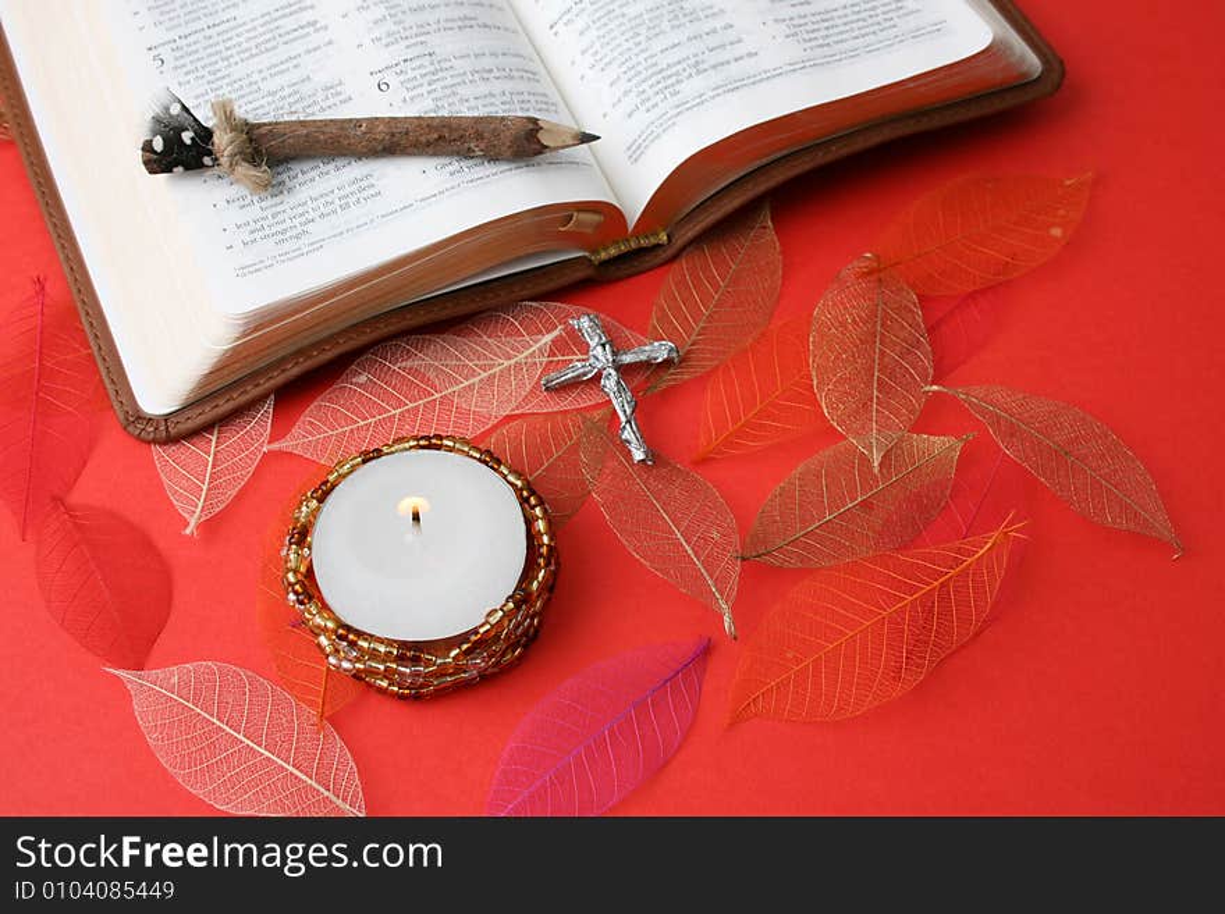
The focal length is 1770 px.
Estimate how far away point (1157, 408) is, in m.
0.358
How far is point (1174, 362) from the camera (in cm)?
36.5
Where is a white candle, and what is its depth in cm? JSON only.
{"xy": [419, 544], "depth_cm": 30.7}
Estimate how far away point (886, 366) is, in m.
0.353
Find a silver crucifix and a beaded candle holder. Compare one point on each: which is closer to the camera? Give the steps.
Silver crucifix: pixel (613, 377), depth: about 34.9 cm
Beaded candle holder: pixel (435, 653), depth: about 30.8 cm
Compare the depths: 30.8 < 34.9
Closer to the camera: beaded candle holder
